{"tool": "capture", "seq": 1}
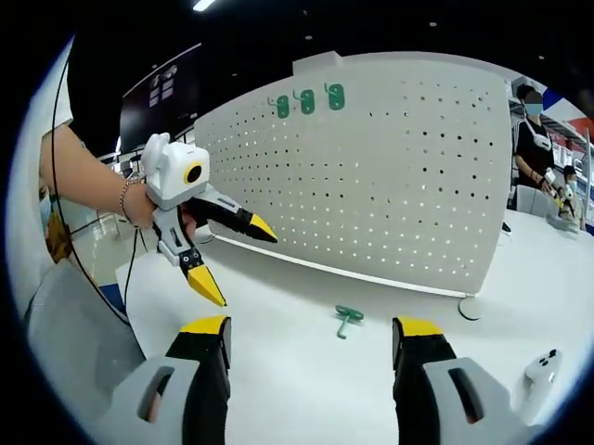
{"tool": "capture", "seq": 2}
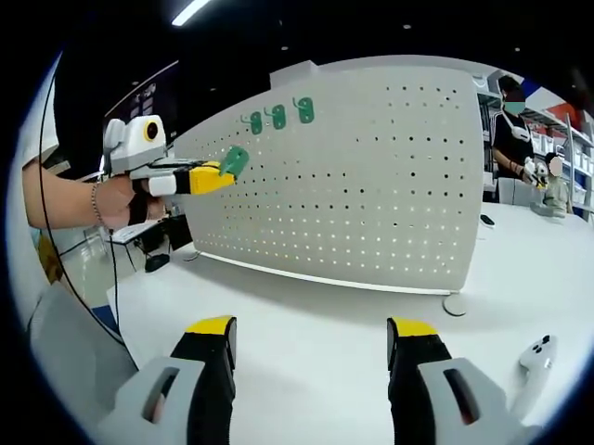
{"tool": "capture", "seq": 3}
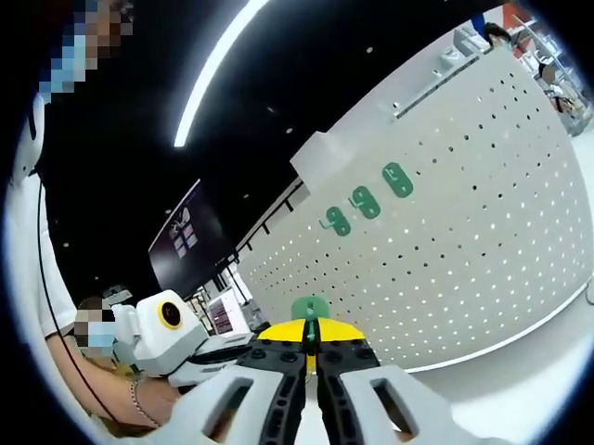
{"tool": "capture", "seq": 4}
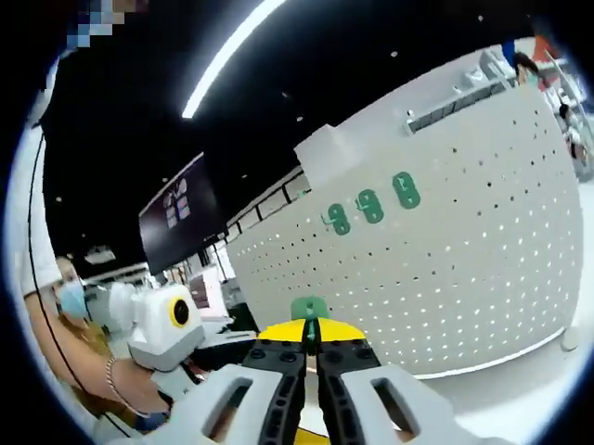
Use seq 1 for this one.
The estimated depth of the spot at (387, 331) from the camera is 23 cm.
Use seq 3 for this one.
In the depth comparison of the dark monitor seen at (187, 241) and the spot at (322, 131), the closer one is the dark monitor seen at (187, 241).
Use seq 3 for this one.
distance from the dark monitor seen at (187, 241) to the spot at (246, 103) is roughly 203 cm
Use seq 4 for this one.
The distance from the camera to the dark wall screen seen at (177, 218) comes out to 68 cm.
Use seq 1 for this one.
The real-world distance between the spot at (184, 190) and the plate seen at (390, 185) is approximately 27 cm.
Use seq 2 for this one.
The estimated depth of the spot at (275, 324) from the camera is 28 cm.
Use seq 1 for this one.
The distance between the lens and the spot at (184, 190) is 19 cm.
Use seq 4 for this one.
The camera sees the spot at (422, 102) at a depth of 187 cm.
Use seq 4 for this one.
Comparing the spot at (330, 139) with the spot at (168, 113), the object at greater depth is the spot at (330, 139).
